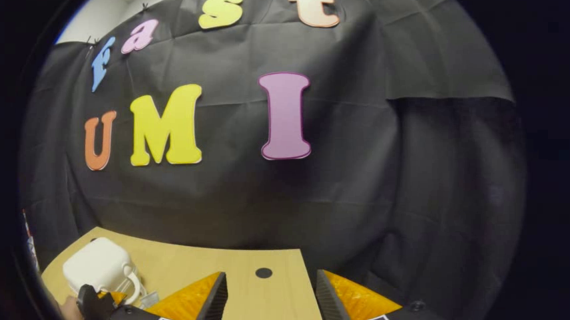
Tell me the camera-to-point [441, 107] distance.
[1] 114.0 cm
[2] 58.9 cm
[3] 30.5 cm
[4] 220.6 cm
2
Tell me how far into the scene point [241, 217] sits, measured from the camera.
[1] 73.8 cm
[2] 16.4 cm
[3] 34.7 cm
1
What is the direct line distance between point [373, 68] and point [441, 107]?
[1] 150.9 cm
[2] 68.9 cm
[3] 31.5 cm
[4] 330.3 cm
3
